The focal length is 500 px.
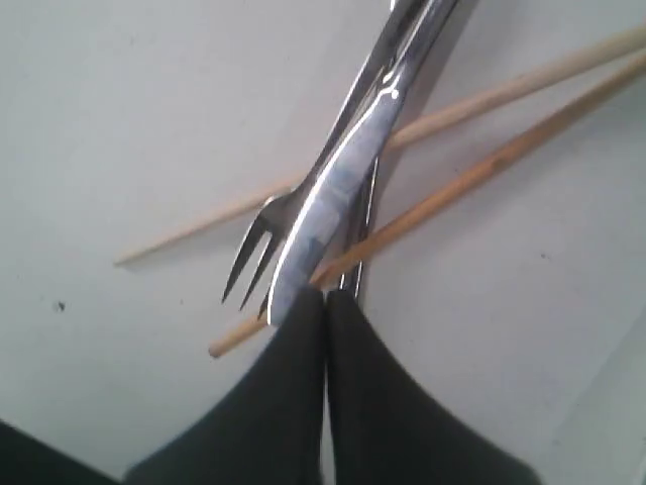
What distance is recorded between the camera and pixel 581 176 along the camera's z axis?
0.216 meters

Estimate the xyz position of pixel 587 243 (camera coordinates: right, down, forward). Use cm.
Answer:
(11.7, 1.0, 22.0)

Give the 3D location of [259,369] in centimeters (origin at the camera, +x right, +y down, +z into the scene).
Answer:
(-1.1, 2.7, 9.1)

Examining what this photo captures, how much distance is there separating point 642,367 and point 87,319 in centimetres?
26.3

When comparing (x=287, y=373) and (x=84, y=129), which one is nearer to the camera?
(x=287, y=373)

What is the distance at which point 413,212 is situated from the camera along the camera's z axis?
219 mm

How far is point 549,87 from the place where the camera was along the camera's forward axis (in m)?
0.210

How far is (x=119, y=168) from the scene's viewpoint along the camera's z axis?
0.235 metres

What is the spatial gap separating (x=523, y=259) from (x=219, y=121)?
15.0cm

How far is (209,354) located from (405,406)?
7.48 inches

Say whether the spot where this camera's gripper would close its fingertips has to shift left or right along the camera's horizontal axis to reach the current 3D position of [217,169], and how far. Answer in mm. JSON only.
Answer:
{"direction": "left", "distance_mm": 47}

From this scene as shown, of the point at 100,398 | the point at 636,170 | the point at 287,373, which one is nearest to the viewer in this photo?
the point at 287,373

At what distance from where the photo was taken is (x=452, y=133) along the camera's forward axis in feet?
0.708

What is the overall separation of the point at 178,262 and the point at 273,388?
0.555 ft

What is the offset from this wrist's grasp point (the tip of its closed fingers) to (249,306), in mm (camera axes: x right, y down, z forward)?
(-34, 9, 120)

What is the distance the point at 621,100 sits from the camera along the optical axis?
0.209m

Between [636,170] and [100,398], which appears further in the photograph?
[100,398]

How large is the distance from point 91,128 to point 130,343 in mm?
106

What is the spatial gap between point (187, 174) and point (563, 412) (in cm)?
20.7

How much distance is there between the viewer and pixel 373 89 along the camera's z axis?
8.07 inches

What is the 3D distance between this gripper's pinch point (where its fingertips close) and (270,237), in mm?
119

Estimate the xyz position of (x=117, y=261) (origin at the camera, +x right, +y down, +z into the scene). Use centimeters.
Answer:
(-9.9, 1.9, 24.3)

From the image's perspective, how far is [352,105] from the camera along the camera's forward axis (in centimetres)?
20.6

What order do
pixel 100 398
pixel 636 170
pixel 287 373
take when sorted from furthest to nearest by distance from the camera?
pixel 100 398 > pixel 636 170 > pixel 287 373

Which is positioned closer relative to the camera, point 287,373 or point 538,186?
point 287,373

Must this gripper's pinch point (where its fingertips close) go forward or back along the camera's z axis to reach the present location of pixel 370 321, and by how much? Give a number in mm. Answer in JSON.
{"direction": "forward", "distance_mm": 115}

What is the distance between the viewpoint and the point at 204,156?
9.00 inches
